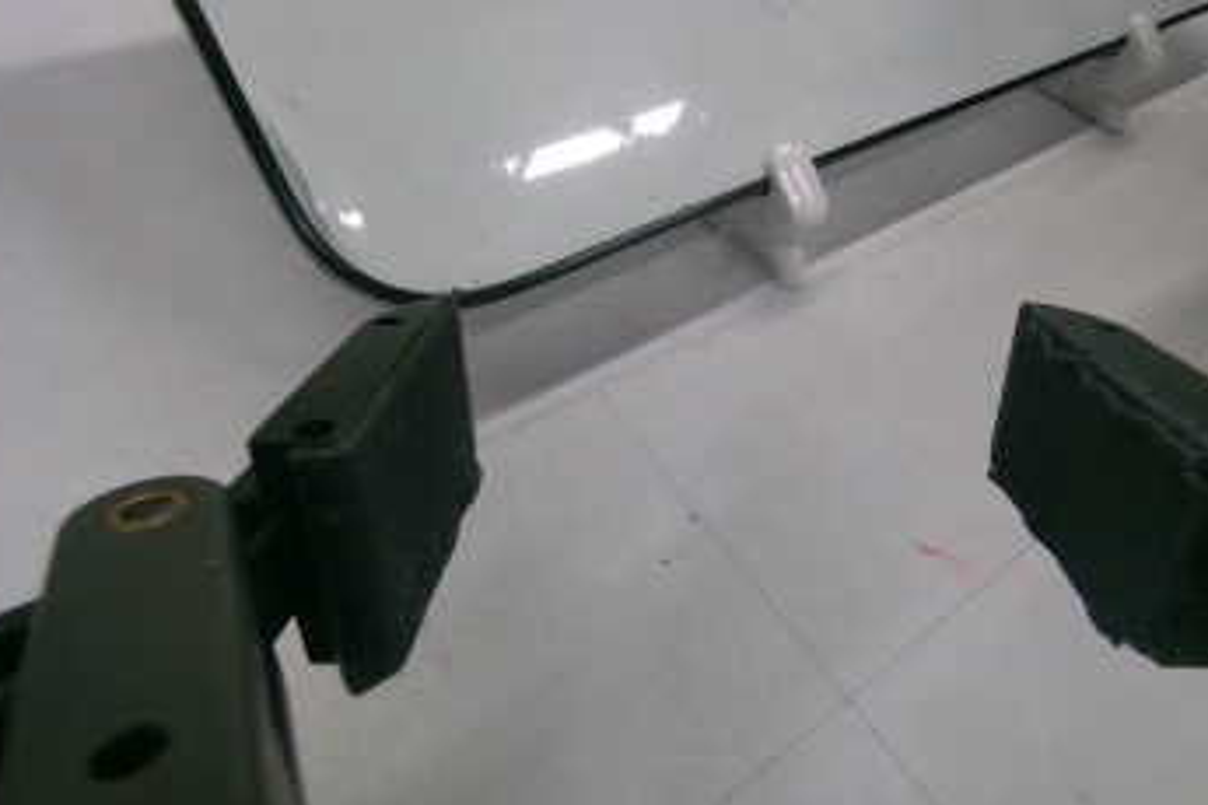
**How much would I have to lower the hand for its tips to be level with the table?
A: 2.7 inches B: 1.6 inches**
A: 2.7 inches

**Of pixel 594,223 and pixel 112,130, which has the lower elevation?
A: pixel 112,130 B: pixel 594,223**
A: pixel 112,130

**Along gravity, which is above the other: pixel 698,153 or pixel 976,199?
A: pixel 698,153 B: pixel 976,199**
A: pixel 698,153

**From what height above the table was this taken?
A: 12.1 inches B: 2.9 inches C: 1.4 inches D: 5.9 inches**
D: 5.9 inches

